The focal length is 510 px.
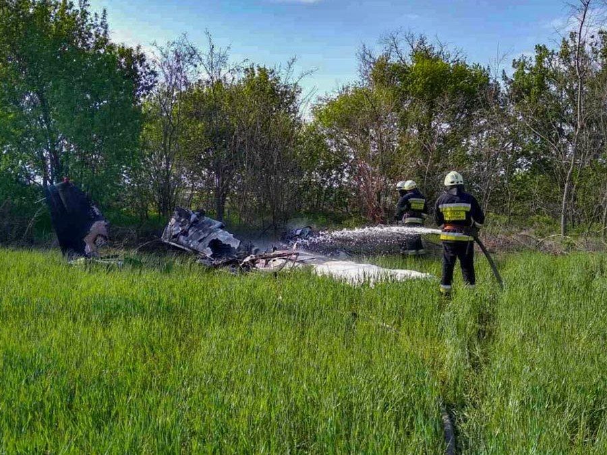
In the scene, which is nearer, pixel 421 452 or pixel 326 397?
pixel 421 452

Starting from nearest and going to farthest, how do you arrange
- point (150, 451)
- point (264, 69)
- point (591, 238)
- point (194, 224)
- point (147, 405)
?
point (150, 451) < point (147, 405) < point (194, 224) < point (591, 238) < point (264, 69)

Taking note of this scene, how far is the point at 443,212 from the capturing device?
6.70 m

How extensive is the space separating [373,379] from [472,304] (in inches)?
113

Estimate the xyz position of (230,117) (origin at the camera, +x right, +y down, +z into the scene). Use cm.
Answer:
(-202, -306, 1422)

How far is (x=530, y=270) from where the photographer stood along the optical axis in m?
7.97

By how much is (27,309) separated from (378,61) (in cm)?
1392

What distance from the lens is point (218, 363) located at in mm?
3586

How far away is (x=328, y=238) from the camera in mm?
11088

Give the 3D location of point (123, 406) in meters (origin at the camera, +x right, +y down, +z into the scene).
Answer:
(-1.01, 1.00, 2.91)

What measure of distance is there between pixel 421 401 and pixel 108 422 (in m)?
1.81

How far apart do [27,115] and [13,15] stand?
222 cm

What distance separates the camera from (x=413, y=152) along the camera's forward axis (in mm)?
14525

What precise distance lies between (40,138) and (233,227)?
16.8ft

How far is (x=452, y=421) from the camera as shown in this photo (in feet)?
10.0

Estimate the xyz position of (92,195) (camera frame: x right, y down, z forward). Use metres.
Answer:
(-4.87, -0.75, 12.00)

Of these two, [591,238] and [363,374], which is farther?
[591,238]

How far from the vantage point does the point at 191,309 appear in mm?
5217

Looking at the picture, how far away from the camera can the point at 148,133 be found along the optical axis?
13.9 metres

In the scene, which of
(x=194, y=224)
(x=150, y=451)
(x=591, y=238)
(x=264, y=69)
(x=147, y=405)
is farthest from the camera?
(x=264, y=69)

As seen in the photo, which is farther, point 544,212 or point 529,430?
point 544,212

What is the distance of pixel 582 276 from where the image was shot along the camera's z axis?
7.98 meters

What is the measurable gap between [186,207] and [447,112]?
9.01m
